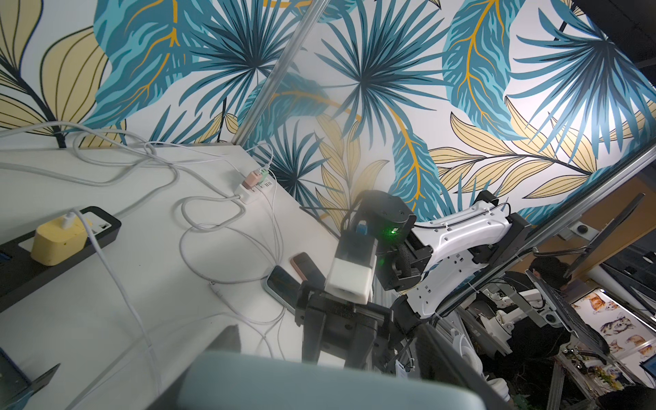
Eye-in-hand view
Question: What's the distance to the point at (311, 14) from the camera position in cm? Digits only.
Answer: 75.7

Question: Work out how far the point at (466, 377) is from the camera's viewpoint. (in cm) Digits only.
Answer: 6.5

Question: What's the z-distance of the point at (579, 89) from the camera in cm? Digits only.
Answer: 65.7

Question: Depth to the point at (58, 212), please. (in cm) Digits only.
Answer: 33.7

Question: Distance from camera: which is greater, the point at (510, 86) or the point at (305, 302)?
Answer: point at (510, 86)

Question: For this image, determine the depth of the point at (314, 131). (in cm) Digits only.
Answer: 86.8

